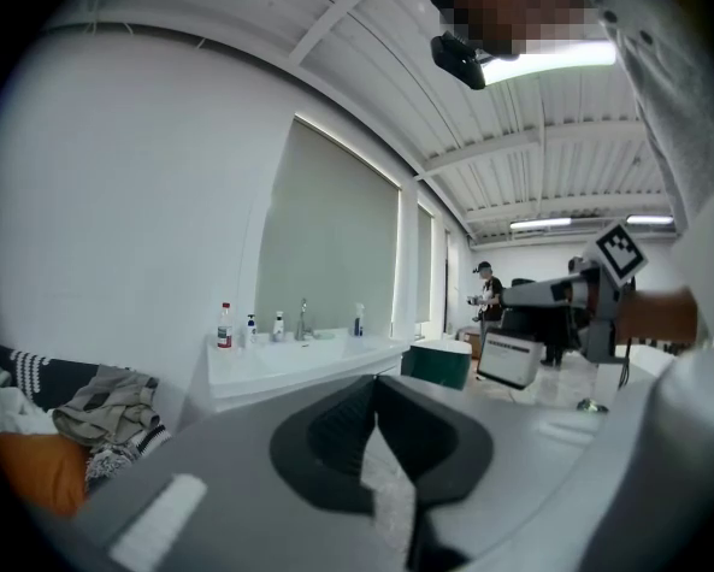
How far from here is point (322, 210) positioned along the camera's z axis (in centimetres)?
145.2

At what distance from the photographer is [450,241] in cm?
337.4

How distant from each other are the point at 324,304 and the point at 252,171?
1.085m

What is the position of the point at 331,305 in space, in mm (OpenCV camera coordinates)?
(-215, 164, 1532)

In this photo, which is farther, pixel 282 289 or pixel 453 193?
pixel 453 193

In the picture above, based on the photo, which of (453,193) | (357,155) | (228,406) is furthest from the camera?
(453,193)

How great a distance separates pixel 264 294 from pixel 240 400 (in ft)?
2.660

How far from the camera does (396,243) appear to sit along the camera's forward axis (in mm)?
2175

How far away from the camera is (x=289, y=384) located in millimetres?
574

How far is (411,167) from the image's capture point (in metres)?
2.168

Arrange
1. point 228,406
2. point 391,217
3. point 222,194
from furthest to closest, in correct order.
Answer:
point 391,217 → point 222,194 → point 228,406

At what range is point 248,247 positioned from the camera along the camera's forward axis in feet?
3.099

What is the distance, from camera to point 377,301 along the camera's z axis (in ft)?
6.339

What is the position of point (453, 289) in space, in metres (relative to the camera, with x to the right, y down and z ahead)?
(1.907, 0.074, 3.319)

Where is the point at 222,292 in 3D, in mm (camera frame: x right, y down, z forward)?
(-715, 32, 849)

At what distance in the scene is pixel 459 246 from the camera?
347.0 cm

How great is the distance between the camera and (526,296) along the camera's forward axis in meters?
0.168

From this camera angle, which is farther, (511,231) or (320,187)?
(511,231)

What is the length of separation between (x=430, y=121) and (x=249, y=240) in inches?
82.69

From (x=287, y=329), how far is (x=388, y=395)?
4.321ft

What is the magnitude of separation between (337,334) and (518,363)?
116.1 centimetres

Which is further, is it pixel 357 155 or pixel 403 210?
pixel 403 210

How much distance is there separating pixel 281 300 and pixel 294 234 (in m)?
0.497
